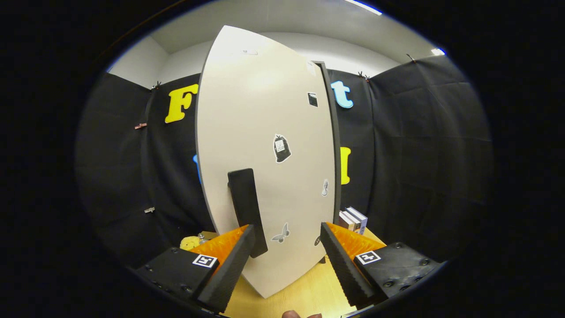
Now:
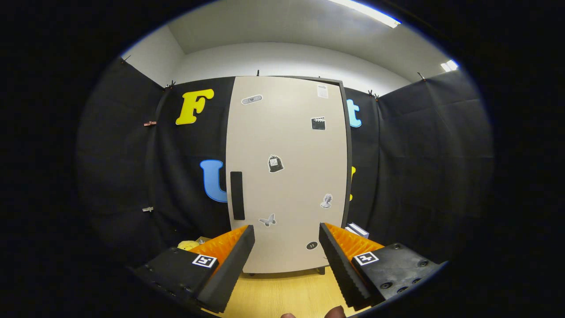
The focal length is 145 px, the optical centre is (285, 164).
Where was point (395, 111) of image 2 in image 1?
[387, 91]
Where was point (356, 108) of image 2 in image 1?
[347, 89]
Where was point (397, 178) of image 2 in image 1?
[394, 158]
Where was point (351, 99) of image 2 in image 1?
[340, 80]
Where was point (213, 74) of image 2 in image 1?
[197, 70]
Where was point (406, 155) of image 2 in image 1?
[402, 135]
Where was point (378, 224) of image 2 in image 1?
[379, 207]
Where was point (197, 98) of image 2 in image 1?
[183, 94]
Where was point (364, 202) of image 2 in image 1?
[362, 184]
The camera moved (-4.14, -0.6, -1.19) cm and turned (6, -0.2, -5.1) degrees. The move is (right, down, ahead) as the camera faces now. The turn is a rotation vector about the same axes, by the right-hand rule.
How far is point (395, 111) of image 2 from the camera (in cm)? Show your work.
In image 1: (387, 91)
Lens distortion: too large to triangulate
Depth ≈ 90.6 cm
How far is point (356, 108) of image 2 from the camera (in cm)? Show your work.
In image 1: (347, 89)
Lens distortion: too large to triangulate
Depth ≈ 106.7 cm
